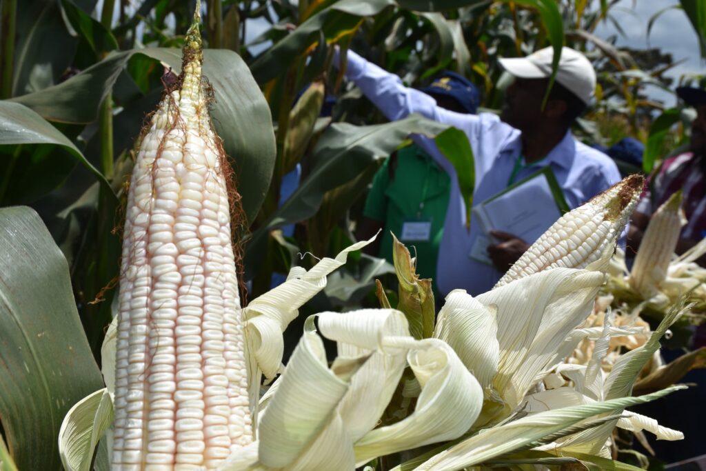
Estimate the real-world distance between the man wearing white cap at pixel (502,151) and the clipboard with papers at pixel (520,211).
around 47 cm
How big is the white baseball cap at pixel (565,72) along its longest side?
around 26 cm
Which is closer: the clipboard with papers, the man wearing white cap at pixel (502,151)?
the clipboard with papers
Give me the direct distance from the blue baseball cap at pixel (455,89) to the white baseball cap at pixel (565,72).
around 39 cm
